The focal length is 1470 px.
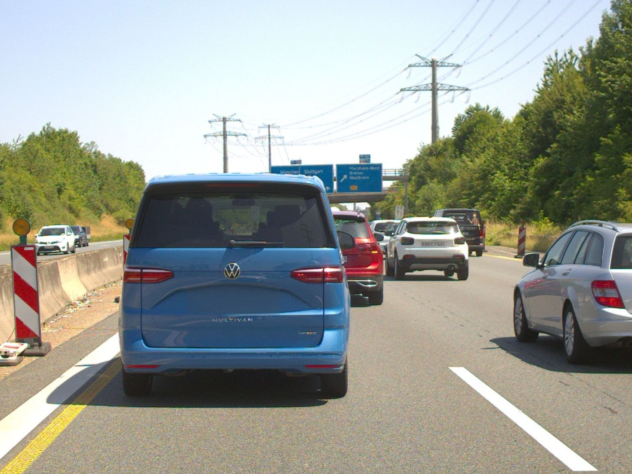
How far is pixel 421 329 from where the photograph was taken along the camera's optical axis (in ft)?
65.0

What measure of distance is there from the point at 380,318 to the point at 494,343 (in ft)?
13.2

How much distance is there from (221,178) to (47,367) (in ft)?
13.8

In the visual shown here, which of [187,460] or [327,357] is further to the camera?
[327,357]

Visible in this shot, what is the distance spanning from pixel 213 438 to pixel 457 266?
83.4 feet

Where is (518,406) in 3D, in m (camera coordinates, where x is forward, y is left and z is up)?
(11.85, -1.62, -1.35)

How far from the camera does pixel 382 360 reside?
15.6m

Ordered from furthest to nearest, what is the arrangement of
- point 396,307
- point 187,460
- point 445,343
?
point 396,307 → point 445,343 → point 187,460

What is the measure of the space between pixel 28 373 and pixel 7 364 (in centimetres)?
63

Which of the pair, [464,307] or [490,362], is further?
[464,307]

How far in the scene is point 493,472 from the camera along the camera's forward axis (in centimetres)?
890

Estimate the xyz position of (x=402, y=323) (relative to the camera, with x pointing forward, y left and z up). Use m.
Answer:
(21.03, -1.24, -1.23)

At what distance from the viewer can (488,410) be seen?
11.6 meters

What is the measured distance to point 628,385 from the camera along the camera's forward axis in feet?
44.5

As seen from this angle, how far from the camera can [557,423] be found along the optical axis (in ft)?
35.8

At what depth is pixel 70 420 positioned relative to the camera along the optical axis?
1091cm

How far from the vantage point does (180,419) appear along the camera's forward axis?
11.0 metres

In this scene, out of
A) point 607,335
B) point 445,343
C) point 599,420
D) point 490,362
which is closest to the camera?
point 599,420

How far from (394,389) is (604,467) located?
4217mm

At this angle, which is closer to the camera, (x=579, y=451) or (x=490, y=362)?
(x=579, y=451)

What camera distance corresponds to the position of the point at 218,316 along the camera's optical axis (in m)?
11.5

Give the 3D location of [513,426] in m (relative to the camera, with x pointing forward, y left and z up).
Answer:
(10.78, -1.44, -1.37)

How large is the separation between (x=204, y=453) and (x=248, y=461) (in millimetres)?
460
